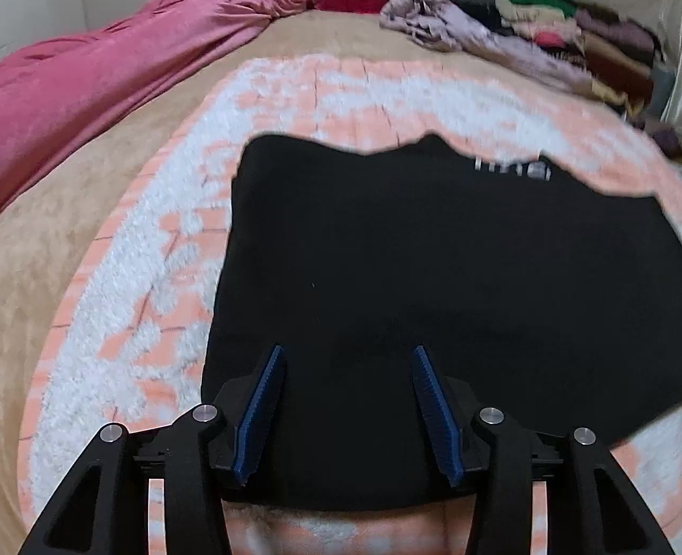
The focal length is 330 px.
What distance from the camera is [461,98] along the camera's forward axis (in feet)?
1.28

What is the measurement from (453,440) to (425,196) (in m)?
0.15

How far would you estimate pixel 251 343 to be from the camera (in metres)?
0.13

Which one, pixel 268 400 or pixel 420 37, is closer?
pixel 268 400

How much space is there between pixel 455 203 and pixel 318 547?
19.7cm

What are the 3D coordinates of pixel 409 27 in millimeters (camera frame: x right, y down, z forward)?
(178, -658, 669)

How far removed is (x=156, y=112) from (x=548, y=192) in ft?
1.55

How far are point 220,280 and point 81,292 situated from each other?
0.371 feet

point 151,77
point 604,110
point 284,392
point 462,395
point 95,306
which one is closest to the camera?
point 462,395

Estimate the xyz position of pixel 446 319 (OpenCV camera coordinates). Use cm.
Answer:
(4.8, 1.9, 14.2)

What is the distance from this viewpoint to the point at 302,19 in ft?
2.97

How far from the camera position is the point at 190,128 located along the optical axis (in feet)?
0.98

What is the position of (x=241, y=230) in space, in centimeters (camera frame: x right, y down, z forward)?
(-5.3, -2.5, 16.9)

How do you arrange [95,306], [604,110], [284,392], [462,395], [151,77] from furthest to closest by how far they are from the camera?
[604,110], [151,77], [95,306], [284,392], [462,395]

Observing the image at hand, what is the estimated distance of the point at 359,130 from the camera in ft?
0.98

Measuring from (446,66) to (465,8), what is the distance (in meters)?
1.27

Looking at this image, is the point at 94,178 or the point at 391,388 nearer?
the point at 391,388

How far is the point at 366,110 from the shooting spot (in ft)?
1.09

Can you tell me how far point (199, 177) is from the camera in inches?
9.36

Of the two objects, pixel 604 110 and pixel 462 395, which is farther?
pixel 604 110

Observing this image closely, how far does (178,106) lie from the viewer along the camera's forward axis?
0.36 meters

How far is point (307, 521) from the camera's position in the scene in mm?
106
